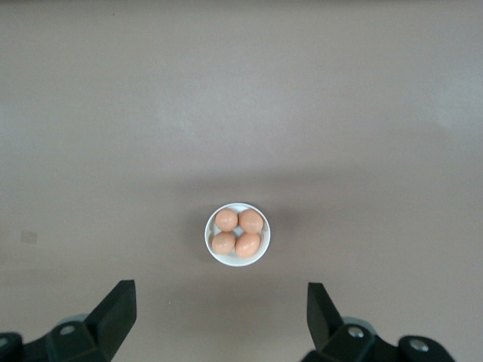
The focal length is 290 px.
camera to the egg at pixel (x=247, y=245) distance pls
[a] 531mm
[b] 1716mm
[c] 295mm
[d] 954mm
[a]
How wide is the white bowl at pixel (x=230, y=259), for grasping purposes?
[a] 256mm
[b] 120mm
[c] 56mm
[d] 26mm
[b]
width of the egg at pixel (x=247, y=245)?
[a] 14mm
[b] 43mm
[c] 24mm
[b]
